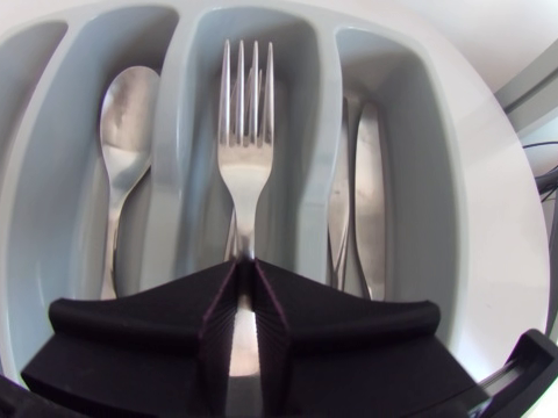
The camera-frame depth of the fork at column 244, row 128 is 11 cm.
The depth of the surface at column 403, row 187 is 14 cm.
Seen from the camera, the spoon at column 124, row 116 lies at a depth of 11 cm.
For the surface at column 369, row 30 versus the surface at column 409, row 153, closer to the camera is the surface at column 369, row 30.
